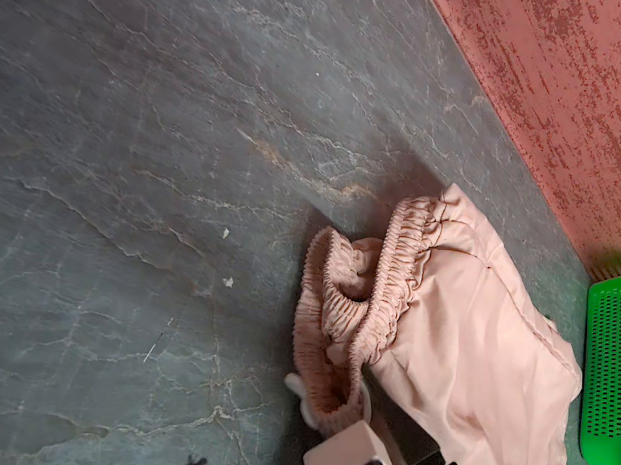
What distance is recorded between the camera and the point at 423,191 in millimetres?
424

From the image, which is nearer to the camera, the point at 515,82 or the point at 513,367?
the point at 513,367

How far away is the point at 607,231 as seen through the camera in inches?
25.88

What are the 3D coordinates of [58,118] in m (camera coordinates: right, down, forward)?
(-0.119, -0.052, 0.248)

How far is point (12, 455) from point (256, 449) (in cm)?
11.9

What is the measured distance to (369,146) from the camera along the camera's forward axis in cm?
38.3

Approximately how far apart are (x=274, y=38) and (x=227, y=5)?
3.6cm

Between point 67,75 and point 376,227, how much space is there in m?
0.227

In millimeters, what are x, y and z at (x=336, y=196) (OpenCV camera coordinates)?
(24, -28, 351)

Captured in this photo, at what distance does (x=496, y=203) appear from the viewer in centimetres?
52.1

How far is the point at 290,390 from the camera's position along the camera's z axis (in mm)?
301

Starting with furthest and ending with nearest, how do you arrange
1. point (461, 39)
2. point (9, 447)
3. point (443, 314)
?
point (461, 39), point (443, 314), point (9, 447)

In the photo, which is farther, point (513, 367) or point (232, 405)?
point (513, 367)

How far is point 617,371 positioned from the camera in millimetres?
577

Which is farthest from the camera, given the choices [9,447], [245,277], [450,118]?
[450,118]

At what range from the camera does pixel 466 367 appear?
339mm

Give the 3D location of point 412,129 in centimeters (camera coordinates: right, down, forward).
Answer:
(10.7, -10.0, 42.6)

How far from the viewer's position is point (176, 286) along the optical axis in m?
0.268

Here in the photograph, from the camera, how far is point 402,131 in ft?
1.361

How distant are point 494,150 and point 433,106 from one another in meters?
0.140

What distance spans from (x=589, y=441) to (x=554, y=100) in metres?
0.505

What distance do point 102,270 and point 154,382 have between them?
2.43 inches
